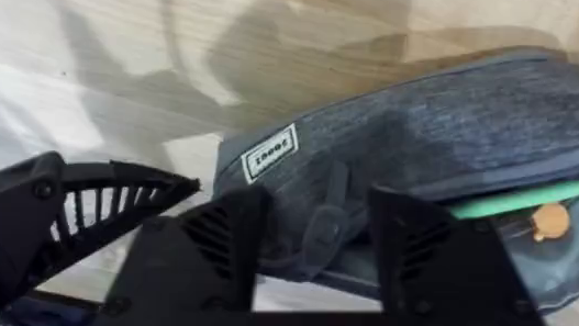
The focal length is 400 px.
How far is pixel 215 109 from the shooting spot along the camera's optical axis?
10.16 inches

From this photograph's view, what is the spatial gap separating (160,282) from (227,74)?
0.155m

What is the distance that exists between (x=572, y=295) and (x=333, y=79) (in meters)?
0.176

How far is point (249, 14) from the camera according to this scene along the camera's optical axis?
22.8 centimetres

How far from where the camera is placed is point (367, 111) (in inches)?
8.06

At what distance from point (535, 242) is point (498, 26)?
0.123 m

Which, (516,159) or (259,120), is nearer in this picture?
(516,159)

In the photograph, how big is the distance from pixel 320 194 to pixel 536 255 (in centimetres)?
12.9

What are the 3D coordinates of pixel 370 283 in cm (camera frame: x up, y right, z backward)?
(-6.4, 4.3, -20.9)

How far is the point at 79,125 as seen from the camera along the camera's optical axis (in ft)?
0.893

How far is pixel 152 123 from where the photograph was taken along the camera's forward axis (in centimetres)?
26.7

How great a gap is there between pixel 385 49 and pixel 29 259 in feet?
0.647

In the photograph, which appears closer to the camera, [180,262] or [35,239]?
[180,262]

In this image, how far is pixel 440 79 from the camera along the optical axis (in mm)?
205

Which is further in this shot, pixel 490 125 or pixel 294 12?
pixel 294 12

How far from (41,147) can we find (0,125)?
2.7cm

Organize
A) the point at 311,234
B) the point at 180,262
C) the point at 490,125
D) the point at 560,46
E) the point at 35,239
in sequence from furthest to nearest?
the point at 560,46
the point at 311,234
the point at 490,125
the point at 35,239
the point at 180,262

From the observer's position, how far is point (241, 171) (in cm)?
23.4

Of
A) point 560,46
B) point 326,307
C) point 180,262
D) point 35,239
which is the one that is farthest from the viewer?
point 326,307

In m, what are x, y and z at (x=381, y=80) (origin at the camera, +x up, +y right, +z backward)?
(0.050, 0.056, -0.239)

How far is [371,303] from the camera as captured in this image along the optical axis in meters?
0.331

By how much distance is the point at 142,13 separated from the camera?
0.233m

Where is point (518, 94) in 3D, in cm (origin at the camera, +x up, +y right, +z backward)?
(3.2, 10.7, -18.1)
